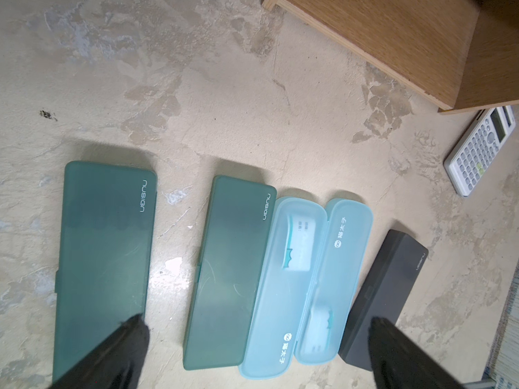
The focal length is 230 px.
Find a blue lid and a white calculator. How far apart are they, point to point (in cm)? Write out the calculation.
Blue lid: at (350, 215), depth ≈ 30.4 cm
White calculator: at (474, 152), depth ≈ 38.5 cm
Gap across the image ≈ 25.7 cm
Depth gap = 38.5 - 30.4 = 8.1 cm
Distance = sqrt(gap across the image^2 + depth gap^2) = sqrt(25.7^2 + 8.1^2) = 26.9 cm
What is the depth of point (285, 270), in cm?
28.0
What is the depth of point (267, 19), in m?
0.250
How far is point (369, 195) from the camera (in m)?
0.336
